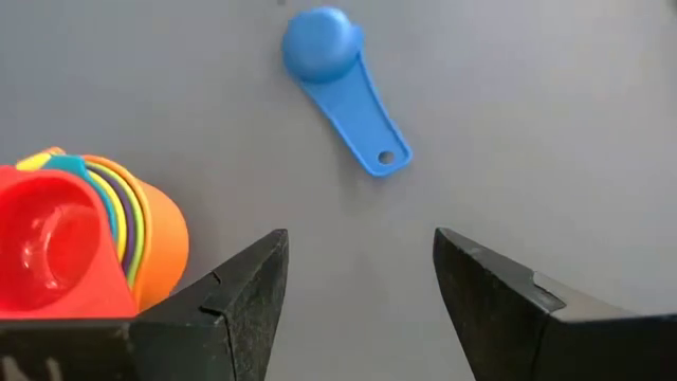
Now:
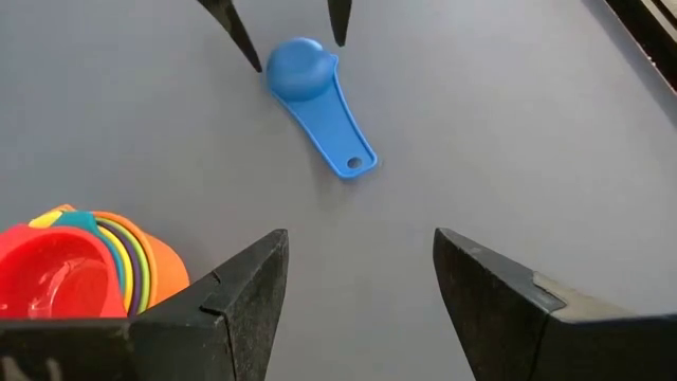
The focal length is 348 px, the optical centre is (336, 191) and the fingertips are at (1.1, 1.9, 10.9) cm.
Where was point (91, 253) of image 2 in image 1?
[82, 199]
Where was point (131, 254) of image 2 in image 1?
[123, 201]
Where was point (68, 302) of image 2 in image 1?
[62, 248]
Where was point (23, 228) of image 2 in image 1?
[10, 170]
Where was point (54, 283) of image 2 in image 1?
[46, 228]
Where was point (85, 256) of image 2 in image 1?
[75, 202]
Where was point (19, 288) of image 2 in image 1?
[11, 231]
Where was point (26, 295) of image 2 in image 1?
[19, 239]
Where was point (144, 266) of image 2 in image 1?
[137, 214]
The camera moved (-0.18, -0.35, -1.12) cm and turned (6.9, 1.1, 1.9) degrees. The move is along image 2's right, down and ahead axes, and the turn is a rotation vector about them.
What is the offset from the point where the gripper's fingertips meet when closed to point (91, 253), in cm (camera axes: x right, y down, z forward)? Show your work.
Same point in image 1: (82, 199)
Lens distortion: small
Corrected for the turn = (82, 199) rotated by (-6.9, -1.1, -1.9) degrees = (70, 250)
Disparity in x = 70 − 91 = -21 px
Pixels from centre = 70 − 336 = -266 px
Depth = (focal length × move right − pixels from centre × move ahead) / disparity = (348 × (-0.18) − (-266) × (-1.12)) / (-21) = (-62.64 − 297.92) / (-21) = -360.56 / (-21) = 17.2 cm
Right of the camera ≈ -12.3 cm
Down from the camera ≈ 3.1 cm
From the fingertips = (right, down, depth) − fingertips = (-12.3, 3.1, 17.2) − (1.1, 1.9, 10.9) = (-13.4, 1.2, 6.3) cm
Is that point where the fingertips would close? no
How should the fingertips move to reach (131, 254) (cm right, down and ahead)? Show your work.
Same point in image 1: (123, 201)
Lens distortion: small
Corrected for the turn = (123, 201) rotated by (-6.9, -1.1, -1.9) degrees = (112, 251)
Disparity in x = 112 − 131 = -19 px
Pixels from centre = 112 − 336 = -224 px
Depth = (focal length × move right − pixels from centre × move ahead) / disparity = (348 × (-0.18) − (-224) × (-1.12)) / (-19) = (-62.64 − 250.88) / (-19) = -313.52 / (-19) = 16.5 cm
Right of the camera = (x − centre x) × depth / focal length = (131 − 336) × 16.5 / 348 = -9.7 cm
Down from the camera = (y − centre y) × depth / focal length = (254 − 191) × 16.5 / 348 = 3.0 cm
From the fingertips = (right, down, depth) − fingertips = (-9.7, 3.0, 16.5) − (1.1, 1.9, 10.9) = (-10.8, 1.1, 5.6) cm
Is that point where the fingertips would close? no
